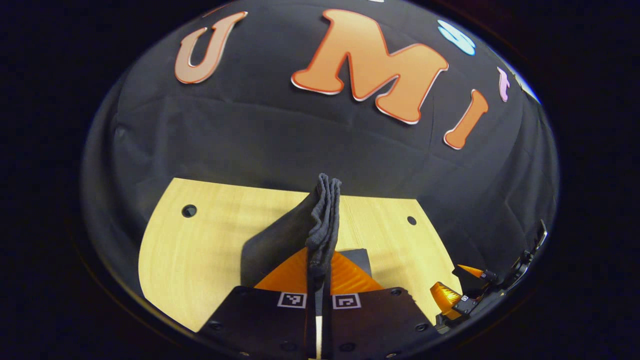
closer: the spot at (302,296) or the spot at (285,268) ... the spot at (302,296)
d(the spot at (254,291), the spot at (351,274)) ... 2.6 inches
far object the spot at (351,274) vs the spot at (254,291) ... the spot at (351,274)
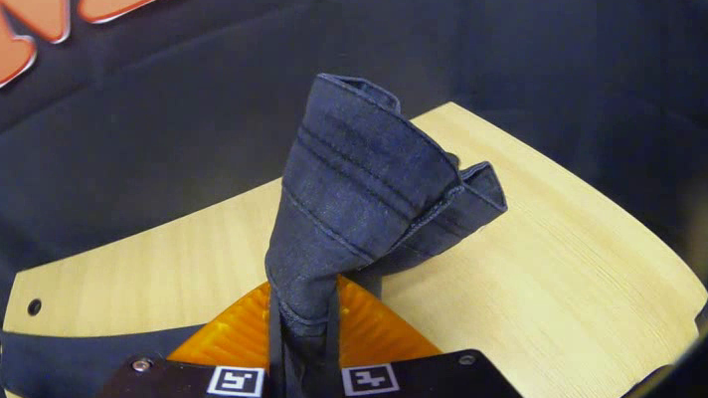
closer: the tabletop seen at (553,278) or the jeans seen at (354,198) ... the jeans
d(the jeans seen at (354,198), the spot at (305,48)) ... 15.9 inches
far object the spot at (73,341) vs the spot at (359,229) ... the spot at (73,341)
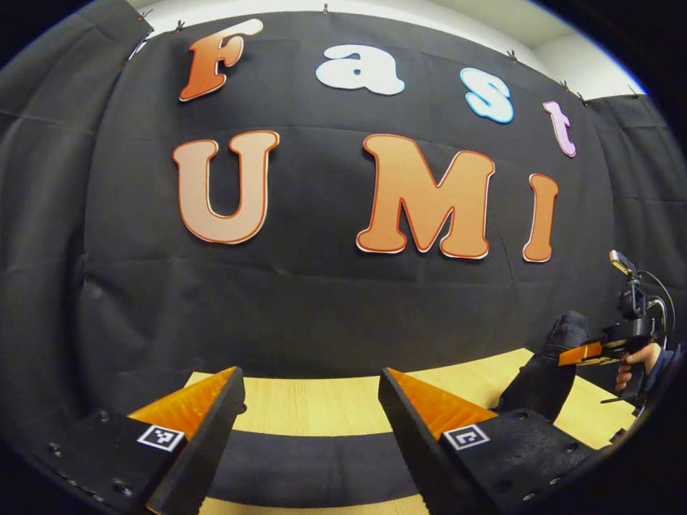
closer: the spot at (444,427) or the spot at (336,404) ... the spot at (444,427)
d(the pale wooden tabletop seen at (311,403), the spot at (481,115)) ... 37.9 inches
